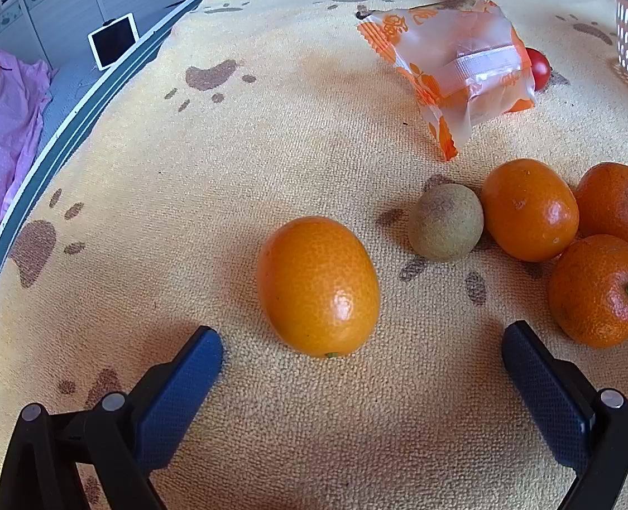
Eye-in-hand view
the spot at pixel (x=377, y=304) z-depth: 0.100 meters.
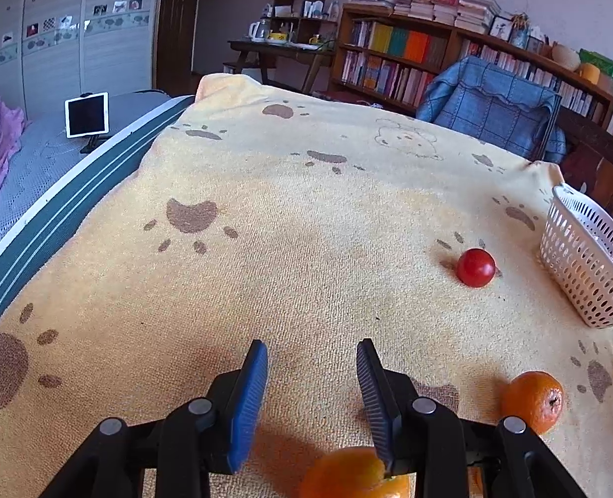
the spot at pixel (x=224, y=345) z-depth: 0.148 meters.
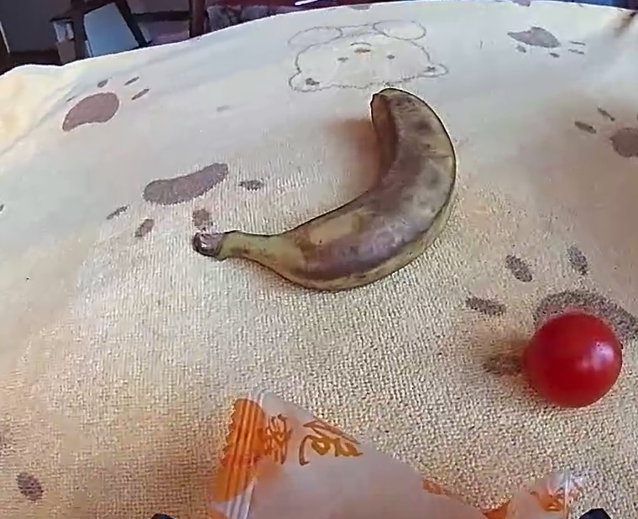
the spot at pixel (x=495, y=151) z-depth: 0.242 meters.
